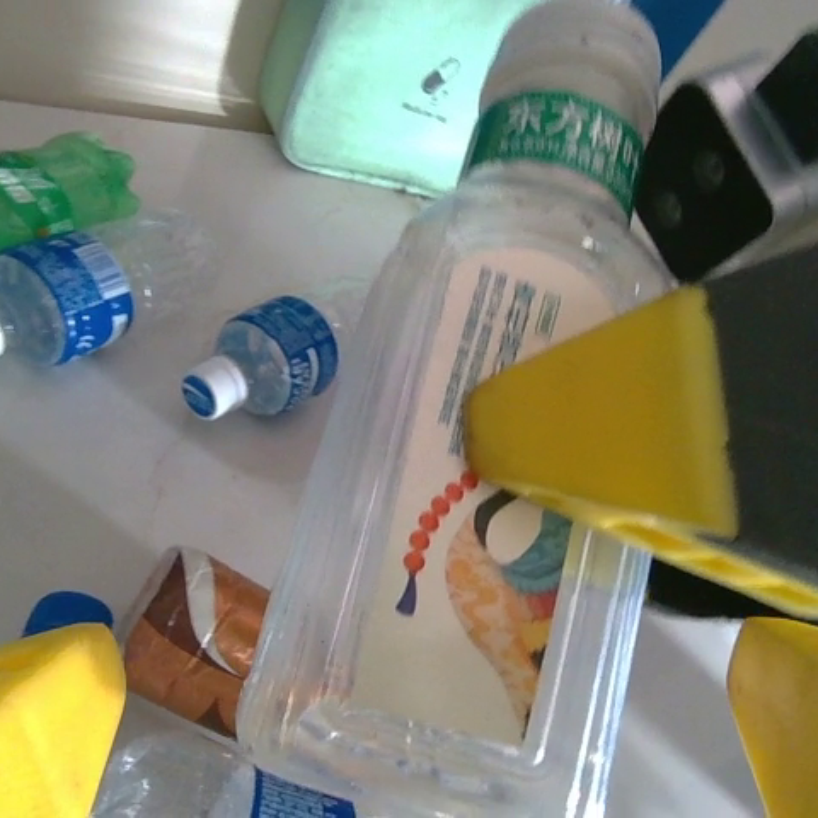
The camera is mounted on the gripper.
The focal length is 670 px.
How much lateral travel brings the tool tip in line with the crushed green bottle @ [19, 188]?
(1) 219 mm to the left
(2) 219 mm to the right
(1)

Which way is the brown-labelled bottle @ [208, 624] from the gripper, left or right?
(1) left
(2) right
(1)

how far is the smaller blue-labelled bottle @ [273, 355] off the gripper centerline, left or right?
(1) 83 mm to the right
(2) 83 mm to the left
(2)

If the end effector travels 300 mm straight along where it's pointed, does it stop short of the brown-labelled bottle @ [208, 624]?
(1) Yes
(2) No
(2)

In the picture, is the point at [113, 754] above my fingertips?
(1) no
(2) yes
(1)

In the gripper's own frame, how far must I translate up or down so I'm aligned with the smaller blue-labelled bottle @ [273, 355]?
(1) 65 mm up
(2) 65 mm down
(2)

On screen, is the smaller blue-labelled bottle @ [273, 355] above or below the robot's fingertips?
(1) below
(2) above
(2)

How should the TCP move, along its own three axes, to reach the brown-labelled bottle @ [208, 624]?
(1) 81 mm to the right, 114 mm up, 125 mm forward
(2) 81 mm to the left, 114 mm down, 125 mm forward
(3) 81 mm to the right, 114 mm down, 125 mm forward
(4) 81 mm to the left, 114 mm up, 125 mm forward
(2)

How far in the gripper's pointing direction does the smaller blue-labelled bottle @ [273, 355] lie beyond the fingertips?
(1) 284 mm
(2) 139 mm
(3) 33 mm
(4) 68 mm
(1)

